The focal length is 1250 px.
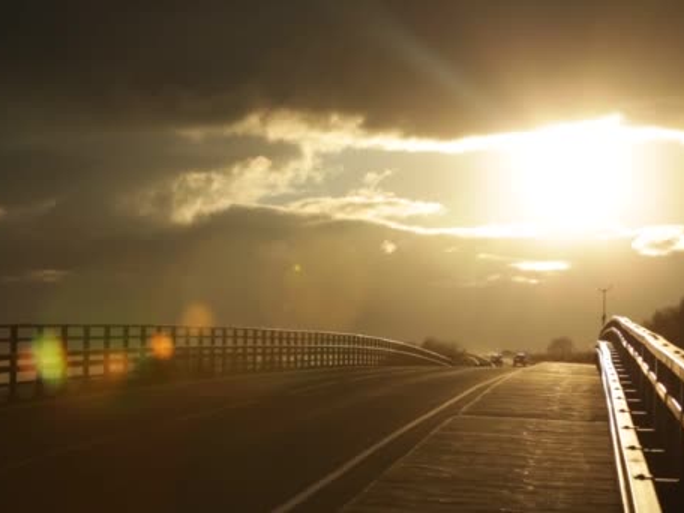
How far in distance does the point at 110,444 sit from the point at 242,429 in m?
2.64

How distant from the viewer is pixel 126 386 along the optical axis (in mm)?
34069

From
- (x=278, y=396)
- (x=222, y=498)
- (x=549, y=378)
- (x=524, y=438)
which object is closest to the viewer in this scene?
(x=222, y=498)

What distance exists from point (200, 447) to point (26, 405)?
10341 mm

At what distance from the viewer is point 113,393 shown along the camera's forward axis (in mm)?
30694

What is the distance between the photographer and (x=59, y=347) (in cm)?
3004

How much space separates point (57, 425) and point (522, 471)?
9.90m

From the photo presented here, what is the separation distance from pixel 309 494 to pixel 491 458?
3714 mm

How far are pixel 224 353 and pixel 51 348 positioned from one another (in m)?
12.8

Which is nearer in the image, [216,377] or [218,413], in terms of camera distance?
[218,413]

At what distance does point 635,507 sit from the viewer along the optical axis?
8201 millimetres

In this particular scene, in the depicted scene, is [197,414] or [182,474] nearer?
[182,474]

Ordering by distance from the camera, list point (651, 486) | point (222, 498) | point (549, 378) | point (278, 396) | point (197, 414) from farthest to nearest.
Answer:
point (549, 378)
point (278, 396)
point (197, 414)
point (222, 498)
point (651, 486)

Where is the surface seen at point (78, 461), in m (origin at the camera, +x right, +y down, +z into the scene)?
(-3.39, 2.64, 16.16)

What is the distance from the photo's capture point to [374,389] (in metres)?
32.2

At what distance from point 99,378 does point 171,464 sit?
17170 millimetres

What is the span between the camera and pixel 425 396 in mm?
28498

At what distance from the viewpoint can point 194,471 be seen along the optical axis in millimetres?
14908

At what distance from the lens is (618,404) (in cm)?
1386

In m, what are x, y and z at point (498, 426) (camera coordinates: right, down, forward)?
(2.55, 2.77, 20.42)

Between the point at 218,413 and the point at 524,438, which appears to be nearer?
the point at 524,438

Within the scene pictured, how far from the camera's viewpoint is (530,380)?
3743cm

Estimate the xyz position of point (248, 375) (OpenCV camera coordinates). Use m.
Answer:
(-3.13, 3.98, 41.88)
